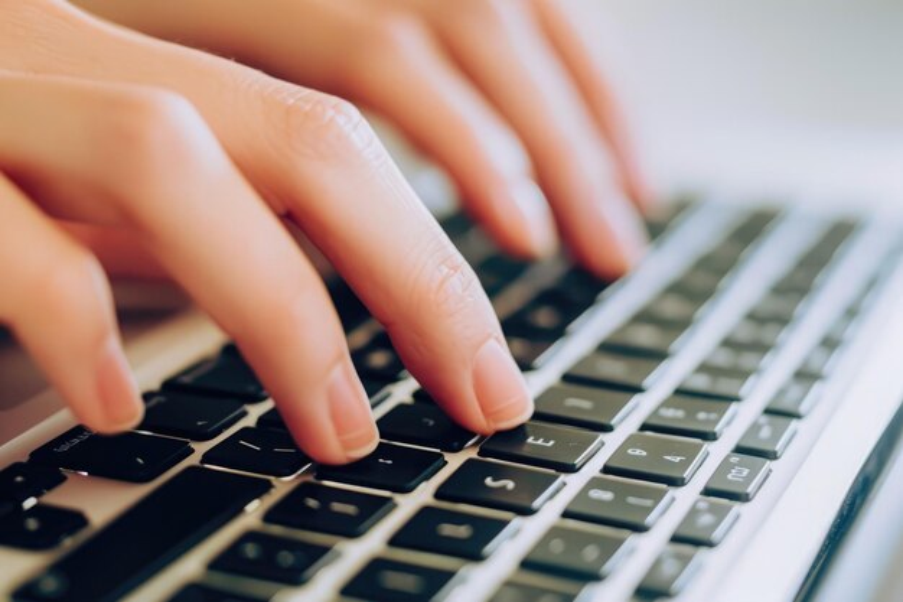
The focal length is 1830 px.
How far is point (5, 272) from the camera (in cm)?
22.0
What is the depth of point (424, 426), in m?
0.24
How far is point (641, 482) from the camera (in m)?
0.22
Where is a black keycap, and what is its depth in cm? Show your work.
Pixel: (113, 454)
Opposite edges: (32, 452), (189, 455)
Size in the image = sqrt((189 - 32)**2 + (455 - 452)**2) = 157 px
Actual size ~ 2.0 cm
Depth = focal length * actual size / size in the image = 1830 * 2.0 / 157 = 23.3 cm
